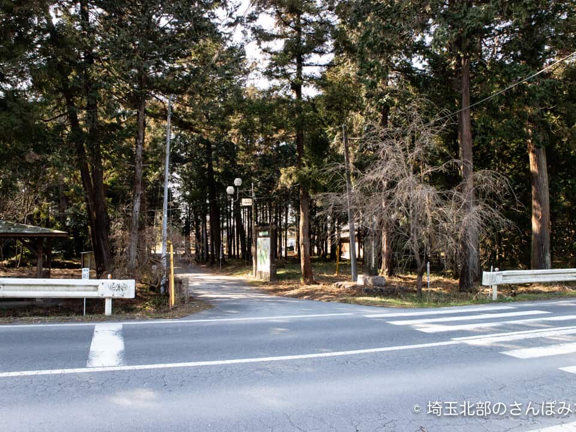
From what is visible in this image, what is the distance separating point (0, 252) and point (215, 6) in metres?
28.1

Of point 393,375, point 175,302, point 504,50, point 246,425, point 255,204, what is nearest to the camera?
point 246,425

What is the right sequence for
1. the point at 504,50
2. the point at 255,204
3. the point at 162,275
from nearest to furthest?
the point at 162,275 → the point at 504,50 → the point at 255,204

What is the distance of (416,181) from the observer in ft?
42.6

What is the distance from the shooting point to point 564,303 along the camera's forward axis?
1204 centimetres

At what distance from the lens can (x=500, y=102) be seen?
668 inches

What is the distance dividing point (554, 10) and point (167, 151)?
15.6m

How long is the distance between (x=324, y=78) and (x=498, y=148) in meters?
11.0

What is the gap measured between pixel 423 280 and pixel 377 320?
41.5 feet

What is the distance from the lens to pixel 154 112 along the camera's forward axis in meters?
19.1

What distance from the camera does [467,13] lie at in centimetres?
1424

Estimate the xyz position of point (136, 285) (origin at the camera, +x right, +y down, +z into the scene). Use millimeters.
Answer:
(-6559, 3024, 17105)

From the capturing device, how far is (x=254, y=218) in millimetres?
35175

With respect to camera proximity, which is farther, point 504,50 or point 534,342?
point 504,50

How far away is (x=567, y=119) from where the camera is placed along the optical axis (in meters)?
18.1

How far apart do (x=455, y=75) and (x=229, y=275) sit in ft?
60.8

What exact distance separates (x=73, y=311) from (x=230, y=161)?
26677 mm

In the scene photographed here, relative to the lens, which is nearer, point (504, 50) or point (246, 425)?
point (246, 425)

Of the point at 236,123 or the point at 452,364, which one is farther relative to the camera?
the point at 236,123

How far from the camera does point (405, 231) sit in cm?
1414

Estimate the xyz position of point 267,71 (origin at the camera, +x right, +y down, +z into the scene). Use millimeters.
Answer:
(-923, -6563, 18168)

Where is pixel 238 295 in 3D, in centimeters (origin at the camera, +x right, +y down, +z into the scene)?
(-195, 312, 1565)

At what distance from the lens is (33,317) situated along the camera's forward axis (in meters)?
9.08
